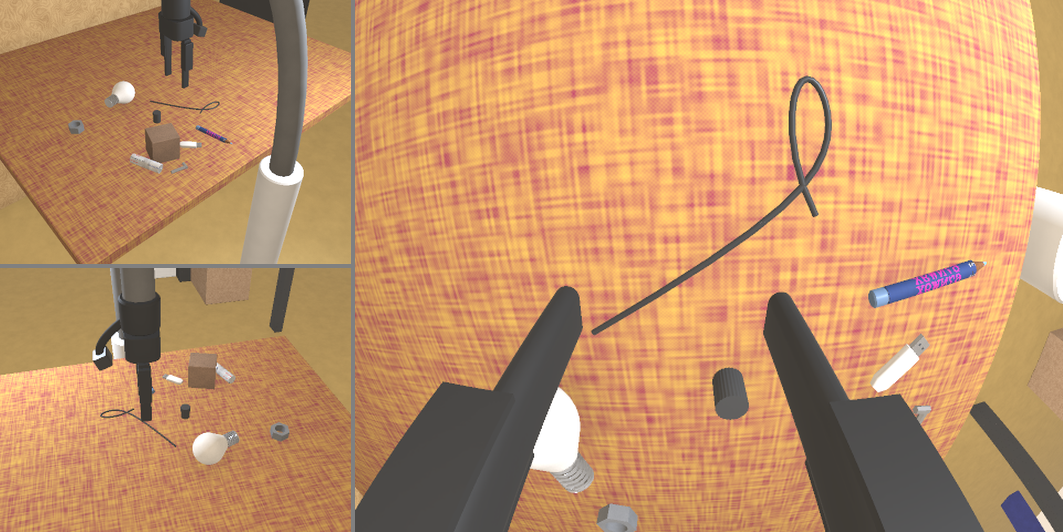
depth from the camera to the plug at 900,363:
21.3 centimeters
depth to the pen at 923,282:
19.0 centimeters
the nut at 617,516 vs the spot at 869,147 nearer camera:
the spot at 869,147
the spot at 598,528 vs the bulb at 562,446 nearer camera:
the bulb at 562,446
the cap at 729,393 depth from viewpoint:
18.8 centimeters
